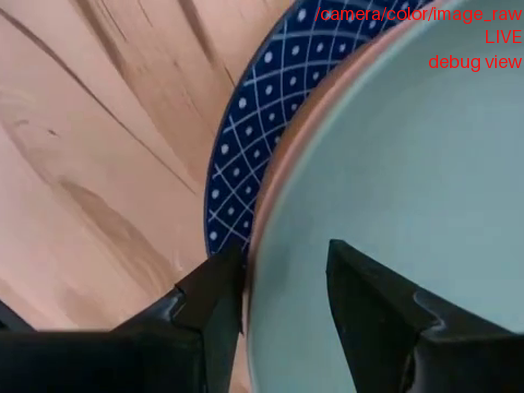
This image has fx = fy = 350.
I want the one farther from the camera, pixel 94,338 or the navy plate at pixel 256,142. navy plate at pixel 256,142
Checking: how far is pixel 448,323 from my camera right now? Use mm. 60
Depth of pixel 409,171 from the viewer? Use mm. 129
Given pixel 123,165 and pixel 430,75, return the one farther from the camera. pixel 123,165
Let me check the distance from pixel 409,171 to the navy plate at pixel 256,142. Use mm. 56
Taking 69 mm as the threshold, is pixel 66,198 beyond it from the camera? yes
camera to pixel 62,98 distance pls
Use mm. 123
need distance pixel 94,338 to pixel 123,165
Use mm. 110
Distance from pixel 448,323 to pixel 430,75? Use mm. 83
